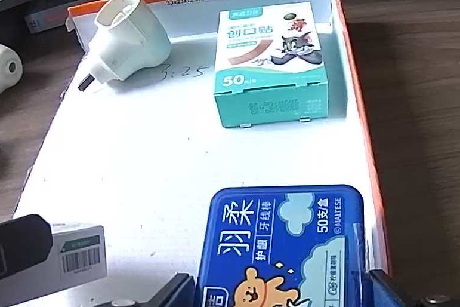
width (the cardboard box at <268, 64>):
6.8 cm
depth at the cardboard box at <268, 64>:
27.1 cm
